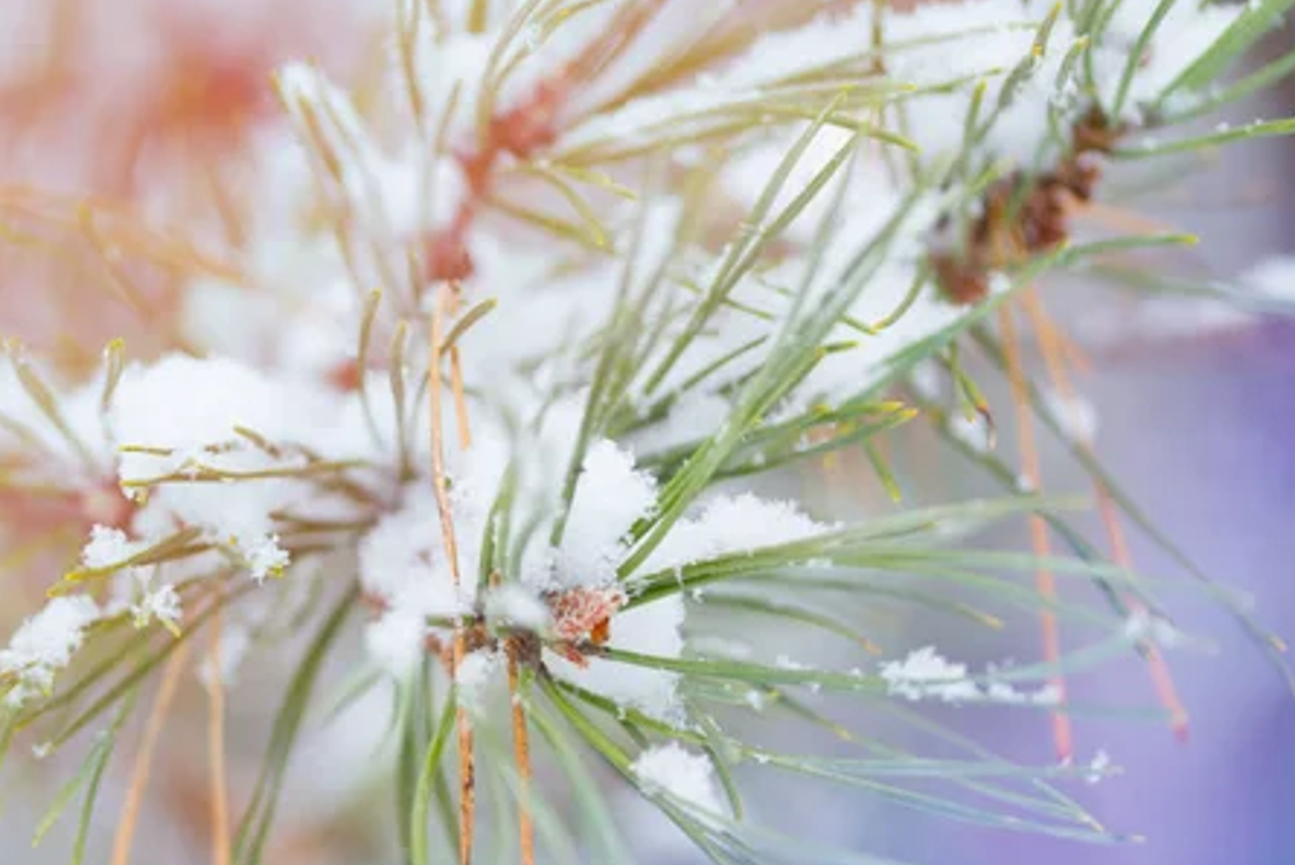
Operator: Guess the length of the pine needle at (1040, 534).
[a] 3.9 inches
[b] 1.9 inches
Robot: b
